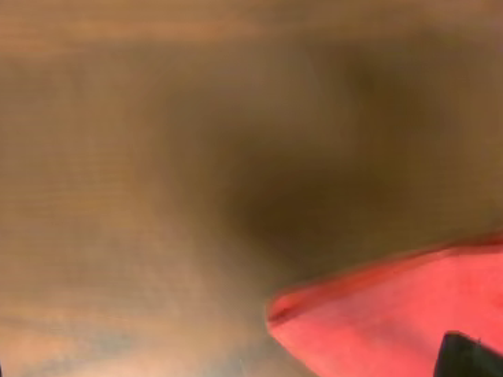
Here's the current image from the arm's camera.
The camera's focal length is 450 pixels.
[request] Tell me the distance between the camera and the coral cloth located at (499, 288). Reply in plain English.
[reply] 232 mm, roughly.
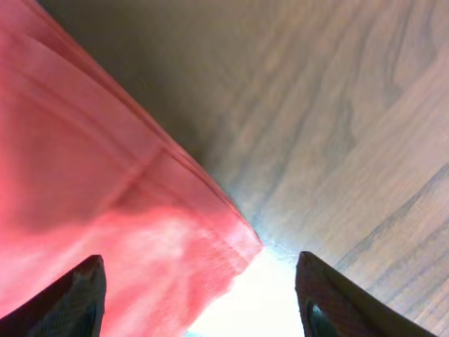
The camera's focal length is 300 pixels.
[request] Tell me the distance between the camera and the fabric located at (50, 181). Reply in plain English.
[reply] 129 mm, roughly.
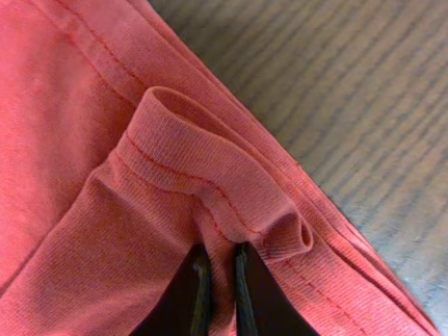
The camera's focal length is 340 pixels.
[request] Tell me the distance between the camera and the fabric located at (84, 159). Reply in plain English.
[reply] 100 mm, roughly.
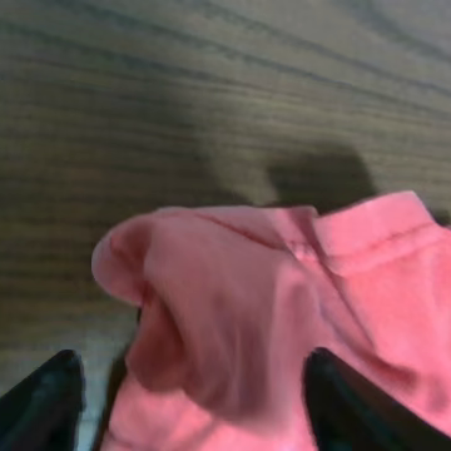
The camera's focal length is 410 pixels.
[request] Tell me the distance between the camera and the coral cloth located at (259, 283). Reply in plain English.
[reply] 127 mm, roughly.
